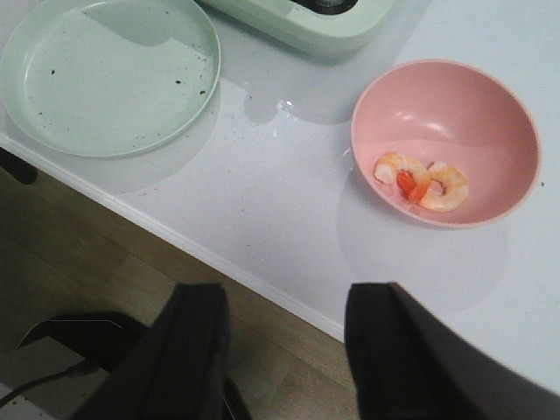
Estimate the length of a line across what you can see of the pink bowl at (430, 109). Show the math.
Physical size ≈ 13.4 cm
Opposite edges: (353, 113), (538, 174)
Size in pixels = √((538 − 353)² + (174 − 113)²) = 195 px
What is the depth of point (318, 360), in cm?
105.7
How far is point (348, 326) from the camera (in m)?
0.106
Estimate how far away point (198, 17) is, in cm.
39.1
